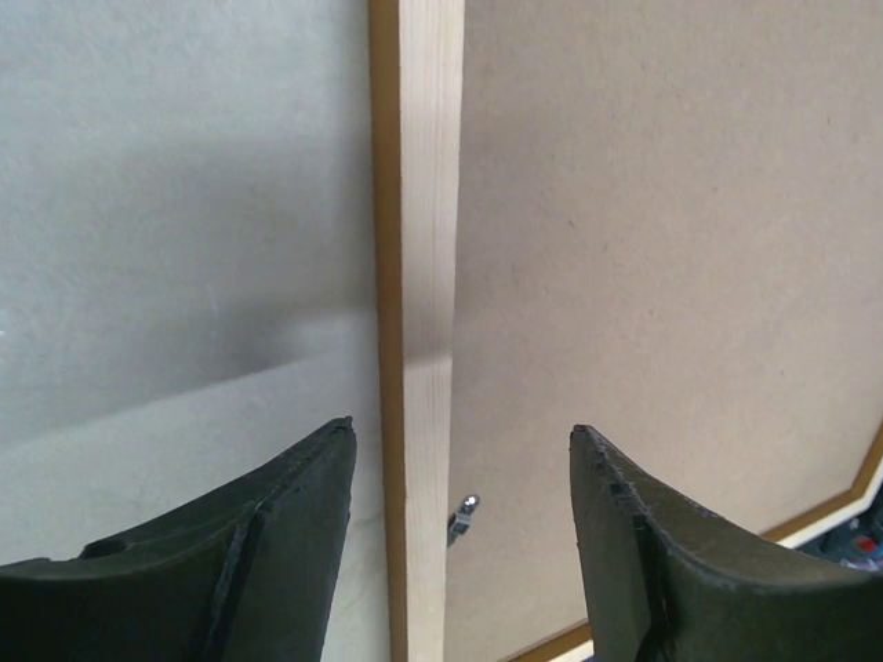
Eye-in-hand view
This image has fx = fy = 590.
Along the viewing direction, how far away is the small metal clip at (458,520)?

22.9 cm.

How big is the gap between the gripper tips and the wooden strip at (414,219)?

5.5 cm.

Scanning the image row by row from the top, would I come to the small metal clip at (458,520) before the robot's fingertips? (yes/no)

No.

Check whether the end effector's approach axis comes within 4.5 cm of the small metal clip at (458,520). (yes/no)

No.

